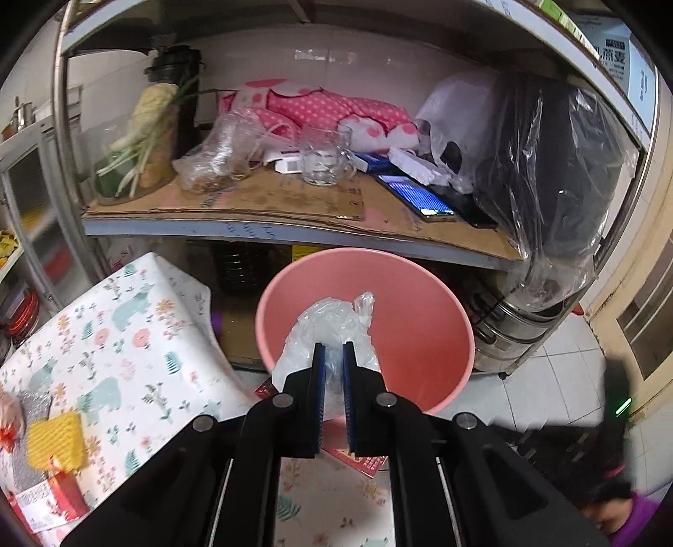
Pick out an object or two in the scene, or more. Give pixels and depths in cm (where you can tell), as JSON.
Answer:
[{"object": "shelf", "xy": [294, 210], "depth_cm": 32.7}, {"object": "bench", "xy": [125, 328], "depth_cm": 20.6}, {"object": "yellow sponge", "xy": [52, 441]}, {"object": "pink bin", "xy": [420, 319], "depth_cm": 32.9}, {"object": "crumpled clear plastic bag", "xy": [332, 328]}]

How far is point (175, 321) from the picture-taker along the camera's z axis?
0.719ft

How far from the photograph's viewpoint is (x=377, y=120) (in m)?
0.478

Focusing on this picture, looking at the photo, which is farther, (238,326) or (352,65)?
(238,326)

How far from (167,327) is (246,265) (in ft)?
1.603

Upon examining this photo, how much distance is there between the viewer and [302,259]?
294mm

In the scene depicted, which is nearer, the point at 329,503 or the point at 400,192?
the point at 329,503

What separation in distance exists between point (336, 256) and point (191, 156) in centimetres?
27.5

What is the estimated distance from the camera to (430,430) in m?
0.064

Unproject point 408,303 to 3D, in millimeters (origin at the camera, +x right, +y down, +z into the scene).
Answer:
(98, 24, 335)

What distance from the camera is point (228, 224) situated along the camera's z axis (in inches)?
13.29

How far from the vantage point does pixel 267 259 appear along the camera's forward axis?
724mm

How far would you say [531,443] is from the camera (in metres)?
0.149

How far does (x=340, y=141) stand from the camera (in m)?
0.339

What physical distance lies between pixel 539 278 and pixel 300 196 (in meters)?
0.430

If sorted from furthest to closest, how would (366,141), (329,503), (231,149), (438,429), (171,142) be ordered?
(366,141) > (171,142) > (231,149) > (329,503) > (438,429)

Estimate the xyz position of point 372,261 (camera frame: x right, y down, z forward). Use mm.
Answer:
(48, -30, 326)

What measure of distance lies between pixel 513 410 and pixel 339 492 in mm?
796
